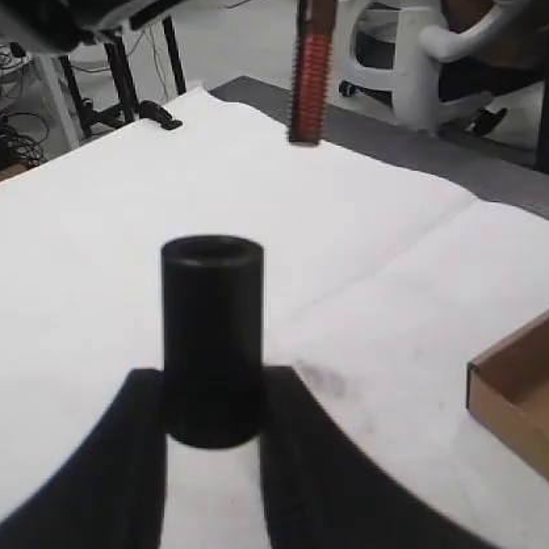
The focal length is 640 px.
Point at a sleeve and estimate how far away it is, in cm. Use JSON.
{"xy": [210, 325], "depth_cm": 10.8}
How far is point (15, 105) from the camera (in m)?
2.81
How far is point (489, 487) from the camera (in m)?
0.35
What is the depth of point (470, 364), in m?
0.37
